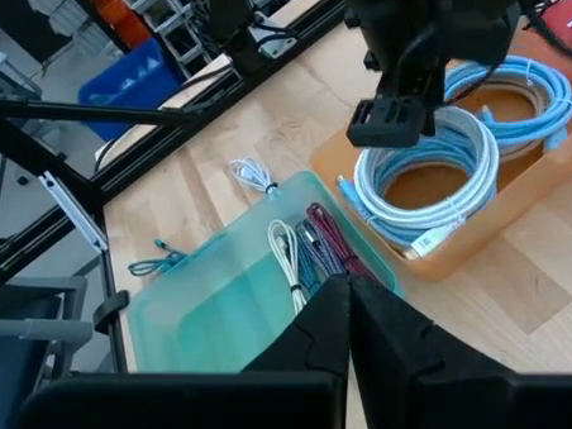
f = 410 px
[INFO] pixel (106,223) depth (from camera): 0.71 m.
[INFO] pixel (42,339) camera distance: 1.09 m.
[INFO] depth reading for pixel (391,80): 0.33 m.
